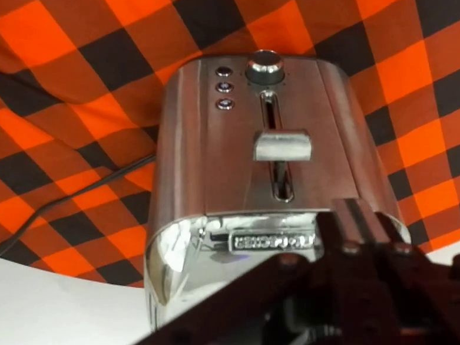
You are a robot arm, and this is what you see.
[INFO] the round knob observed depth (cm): 28.5
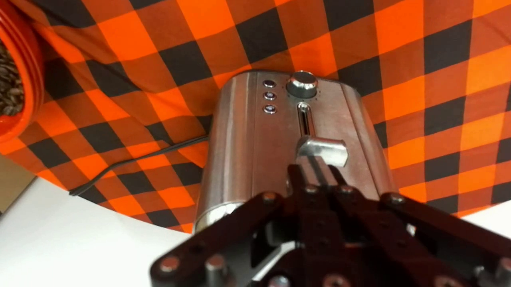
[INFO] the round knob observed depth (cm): 24.2
